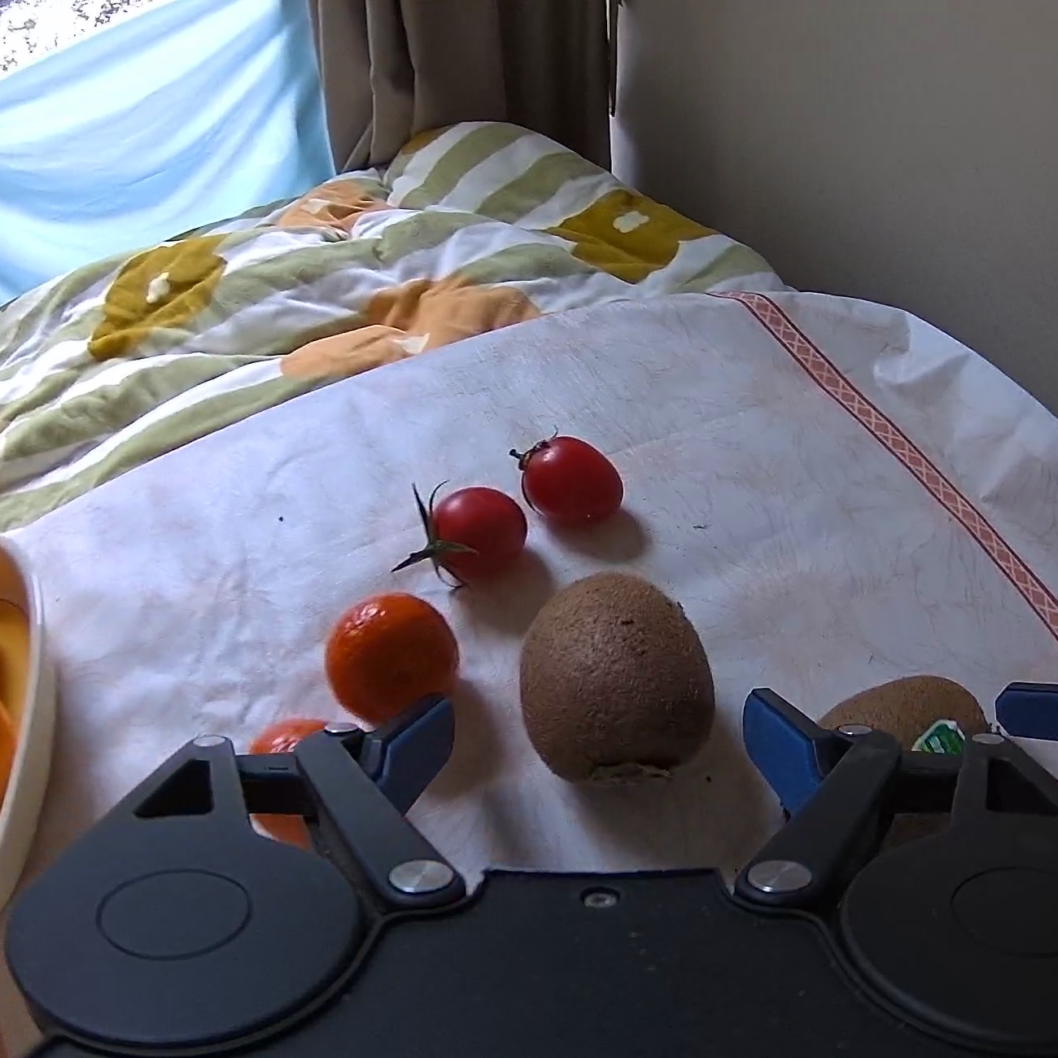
- What should the robot do to move the plain kiwi seen at (616,676) to where the stickered kiwi seen at (907,717) is? Give the distances along the camera's left/right, up/down and forward/back.
- right 7.6cm, then down 1.2cm, then back 0.7cm
- In terms of width, is the plain kiwi seen at (616,676) smaller than 10cm? (Y/N)
- Y
